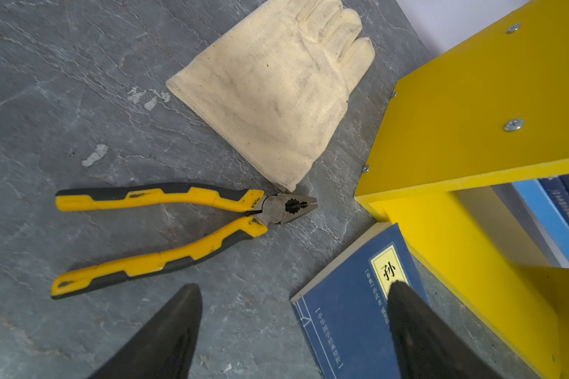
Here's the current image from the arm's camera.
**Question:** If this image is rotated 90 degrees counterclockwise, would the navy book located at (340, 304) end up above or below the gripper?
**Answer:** above

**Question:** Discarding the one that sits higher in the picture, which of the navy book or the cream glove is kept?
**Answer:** the navy book

